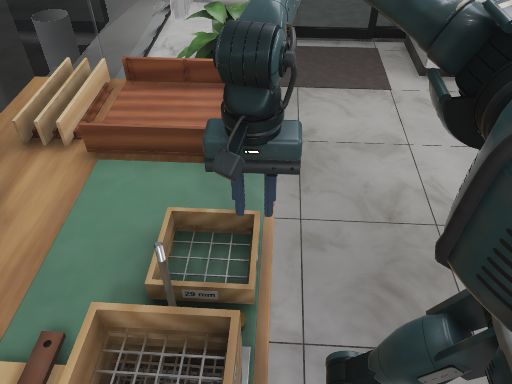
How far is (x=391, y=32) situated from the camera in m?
3.345

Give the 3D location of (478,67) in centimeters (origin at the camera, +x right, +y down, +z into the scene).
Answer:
(26.6, -14.9, 51.1)

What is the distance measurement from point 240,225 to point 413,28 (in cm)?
38.1

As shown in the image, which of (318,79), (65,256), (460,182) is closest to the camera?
(65,256)

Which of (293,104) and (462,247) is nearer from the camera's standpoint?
(462,247)

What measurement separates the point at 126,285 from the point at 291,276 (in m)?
1.126

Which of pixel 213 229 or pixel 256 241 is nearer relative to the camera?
pixel 256 241

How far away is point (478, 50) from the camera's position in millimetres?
518

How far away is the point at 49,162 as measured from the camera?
0.864 metres

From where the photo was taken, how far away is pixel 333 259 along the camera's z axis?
175.4 cm

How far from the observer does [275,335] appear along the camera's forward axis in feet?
4.937

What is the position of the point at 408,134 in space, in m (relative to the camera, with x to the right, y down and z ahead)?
(0.859, -0.324, 2.408)

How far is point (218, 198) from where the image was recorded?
771 mm

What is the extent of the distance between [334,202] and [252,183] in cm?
125.9

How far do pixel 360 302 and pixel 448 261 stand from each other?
1254mm

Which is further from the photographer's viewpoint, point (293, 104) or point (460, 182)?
point (293, 104)

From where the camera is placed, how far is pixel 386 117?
253.7 centimetres

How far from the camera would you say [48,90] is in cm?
97.6

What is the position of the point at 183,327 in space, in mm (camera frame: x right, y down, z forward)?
(-74, 138, 437)

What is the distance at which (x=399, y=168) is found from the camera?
218.6cm

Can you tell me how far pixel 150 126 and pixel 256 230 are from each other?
1.096 ft

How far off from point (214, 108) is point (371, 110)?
1808 mm

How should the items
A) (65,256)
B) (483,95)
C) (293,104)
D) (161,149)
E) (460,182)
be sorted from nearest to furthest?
(483,95) → (65,256) → (161,149) → (460,182) → (293,104)
